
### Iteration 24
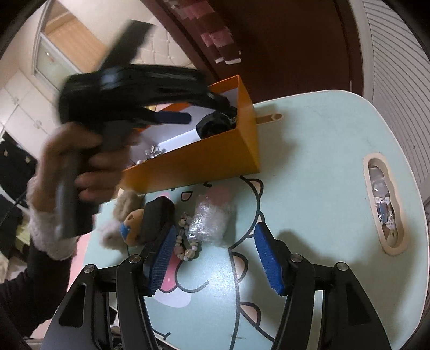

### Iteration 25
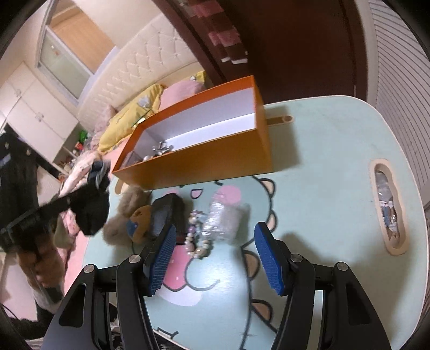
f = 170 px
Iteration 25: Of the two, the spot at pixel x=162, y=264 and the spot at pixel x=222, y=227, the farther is the spot at pixel x=222, y=227.
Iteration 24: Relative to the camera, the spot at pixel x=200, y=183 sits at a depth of 22.6cm.
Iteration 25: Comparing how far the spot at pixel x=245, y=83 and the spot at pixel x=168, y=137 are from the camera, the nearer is the spot at pixel x=245, y=83.
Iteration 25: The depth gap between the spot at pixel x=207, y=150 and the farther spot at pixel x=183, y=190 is 7.5cm.
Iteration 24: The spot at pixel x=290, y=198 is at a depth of 14.6cm.
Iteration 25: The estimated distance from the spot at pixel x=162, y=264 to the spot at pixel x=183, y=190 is 17.7cm.
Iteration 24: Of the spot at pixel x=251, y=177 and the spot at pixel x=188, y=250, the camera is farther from the spot at pixel x=251, y=177.
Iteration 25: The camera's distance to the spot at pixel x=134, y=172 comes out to 25.2cm.
